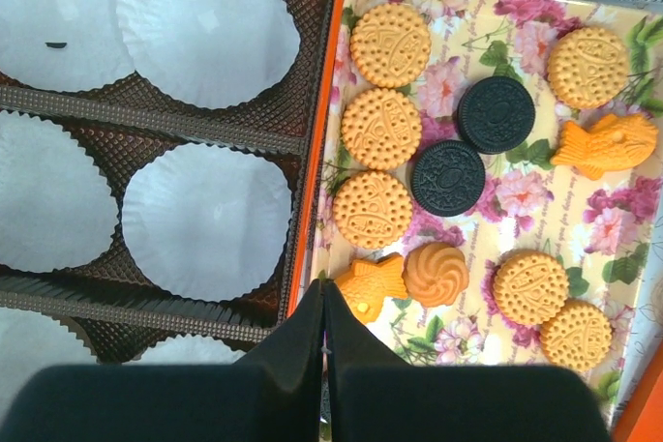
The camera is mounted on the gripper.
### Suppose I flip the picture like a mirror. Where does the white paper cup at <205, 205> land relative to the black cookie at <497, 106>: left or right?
right

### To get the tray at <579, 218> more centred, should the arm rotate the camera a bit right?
yes

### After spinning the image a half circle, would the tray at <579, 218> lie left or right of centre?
left

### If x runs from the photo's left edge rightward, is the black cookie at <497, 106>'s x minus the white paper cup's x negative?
no

